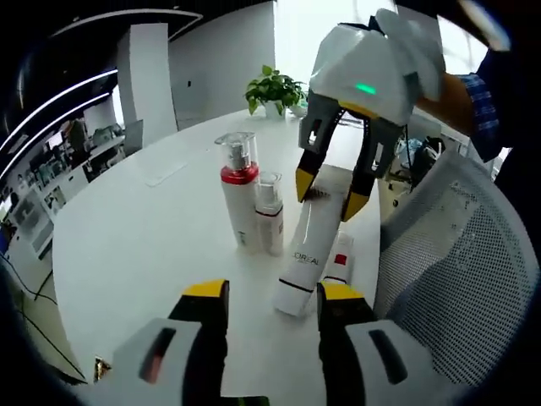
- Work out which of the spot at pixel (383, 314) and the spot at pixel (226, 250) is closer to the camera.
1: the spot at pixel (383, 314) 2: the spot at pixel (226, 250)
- 1: the spot at pixel (383, 314)
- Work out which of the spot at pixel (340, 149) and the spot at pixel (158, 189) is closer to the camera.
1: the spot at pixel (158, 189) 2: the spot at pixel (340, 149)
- 1: the spot at pixel (158, 189)
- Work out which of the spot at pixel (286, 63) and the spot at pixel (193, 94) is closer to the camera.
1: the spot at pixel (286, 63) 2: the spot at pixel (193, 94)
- 1: the spot at pixel (286, 63)
